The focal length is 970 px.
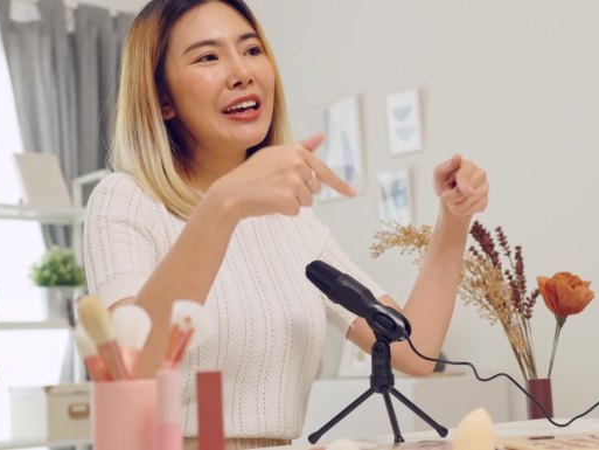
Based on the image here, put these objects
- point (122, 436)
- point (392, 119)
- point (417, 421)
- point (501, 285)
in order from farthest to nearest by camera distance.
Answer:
1. point (392, 119)
2. point (417, 421)
3. point (501, 285)
4. point (122, 436)

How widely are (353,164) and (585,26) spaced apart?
109cm

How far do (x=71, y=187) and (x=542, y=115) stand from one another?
6.71 ft

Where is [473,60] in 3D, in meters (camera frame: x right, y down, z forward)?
(0.58, -0.55, 3.21)

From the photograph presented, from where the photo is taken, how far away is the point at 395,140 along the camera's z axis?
3491 millimetres

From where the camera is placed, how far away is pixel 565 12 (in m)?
2.93

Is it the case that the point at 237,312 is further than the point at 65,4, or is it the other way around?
the point at 65,4

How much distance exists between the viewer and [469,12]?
3233 mm

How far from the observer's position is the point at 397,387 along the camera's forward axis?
9.73 feet

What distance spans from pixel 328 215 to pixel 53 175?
1.12 meters

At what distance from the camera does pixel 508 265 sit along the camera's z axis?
3035mm

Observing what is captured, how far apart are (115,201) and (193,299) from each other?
0.39m

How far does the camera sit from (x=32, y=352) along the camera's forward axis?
4038 millimetres

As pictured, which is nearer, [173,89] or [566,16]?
[173,89]

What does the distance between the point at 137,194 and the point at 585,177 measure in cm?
178

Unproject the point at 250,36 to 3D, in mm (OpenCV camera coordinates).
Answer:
(-79, -301, 1564)

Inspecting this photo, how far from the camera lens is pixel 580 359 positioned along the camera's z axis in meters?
2.84

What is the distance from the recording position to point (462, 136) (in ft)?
10.6

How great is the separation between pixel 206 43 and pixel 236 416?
1.89 ft

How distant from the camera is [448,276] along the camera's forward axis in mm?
1553

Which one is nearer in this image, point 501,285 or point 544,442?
point 544,442

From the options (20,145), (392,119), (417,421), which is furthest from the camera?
(20,145)

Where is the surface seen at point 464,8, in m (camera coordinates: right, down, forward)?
(0.55, -0.73, 3.26)
